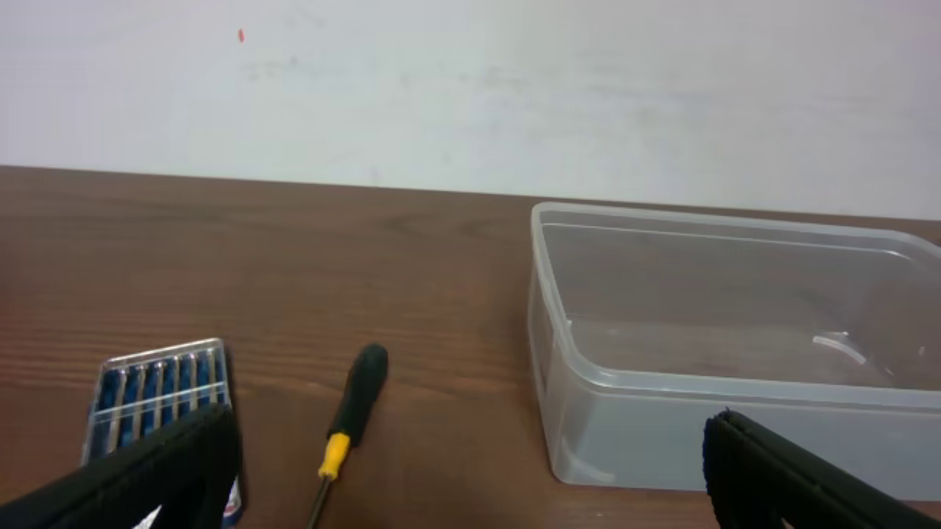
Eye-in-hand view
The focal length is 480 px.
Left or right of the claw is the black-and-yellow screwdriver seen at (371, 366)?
left
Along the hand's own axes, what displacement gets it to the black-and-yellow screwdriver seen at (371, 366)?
7.2 centimetres to the left, 14.1 centimetres down, 20.0 centimetres forward
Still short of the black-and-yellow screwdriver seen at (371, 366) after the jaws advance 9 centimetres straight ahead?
yes
